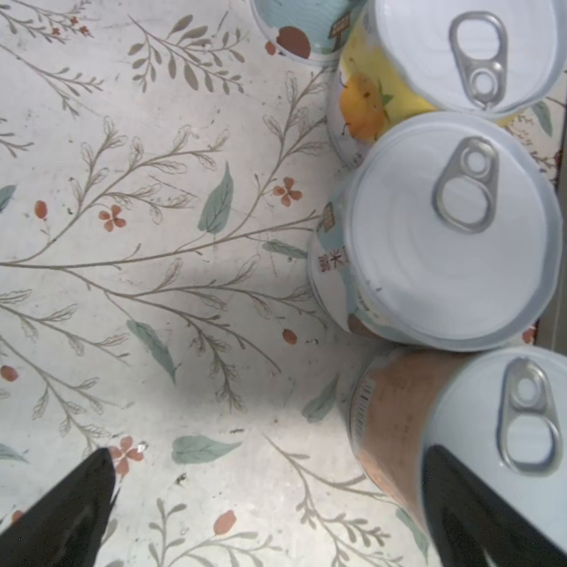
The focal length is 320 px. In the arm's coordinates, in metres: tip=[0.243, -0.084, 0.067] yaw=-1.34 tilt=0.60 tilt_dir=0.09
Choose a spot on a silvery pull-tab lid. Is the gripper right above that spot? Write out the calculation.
Silvery pull-tab lid: pixel (482, 73)
Spot straight below the gripper: (252, 415)
Gap right in the image ≈ 0.079 m
Gap up in the image ≈ 0.122 m
Image right, in the arm's axes = (cos(yaw), sin(yaw)) = (cos(-1.34), sin(-1.34)) = (0.229, -0.973)
Image up, in the arm's axes = (-sin(yaw), cos(yaw)) = (0.973, 0.229)
Move = gap right · image right + gap up · image up = 0.079 · (0.229, -0.973) + 0.122 · (0.973, 0.229) = (0.137, -0.049) m
Target = tip + move = (0.243, -0.084) + (0.137, -0.049) = (0.380, -0.133) m
Distance to move = √(0.137² + (-0.049)²) = 0.145 m
Lined up (within 0.02 m)? 0.145 ≥ 0.02, so no
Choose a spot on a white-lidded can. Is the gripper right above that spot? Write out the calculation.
White-lidded can: pixel (435, 249)
Spot straight below the gripper: (252, 415)
Gap right in the image ≈ 0.057 m
Gap up in the image ≈ 0.062 m
Image right, in the arm's axes = (cos(yaw), sin(yaw)) = (cos(-1.34), sin(-1.34)) = (0.229, -0.973)
Image up, in the arm's axes = (-sin(yaw), cos(yaw)) = (0.973, 0.229)
Move = gap right · image right + gap up · image up = 0.057 · (0.229, -0.973) + 0.062 · (0.973, 0.229) = (0.073, -0.041) m
Target = tip + move = (0.243, -0.084) + (0.073, -0.041) = (0.316, -0.125) m
Distance to move = √(0.073² + (-0.041)²) = 0.084 m
Lined up (within 0.02 m)? 0.084 ≥ 0.02, so no
